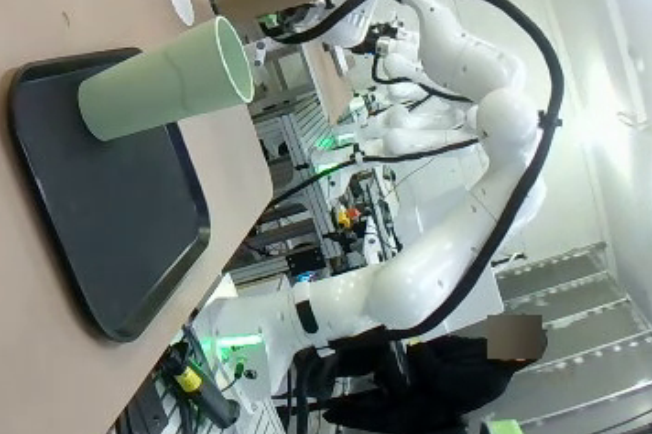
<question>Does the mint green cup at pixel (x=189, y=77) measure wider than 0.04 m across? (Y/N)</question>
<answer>Y</answer>
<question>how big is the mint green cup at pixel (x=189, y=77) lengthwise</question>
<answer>0.169 m</answer>
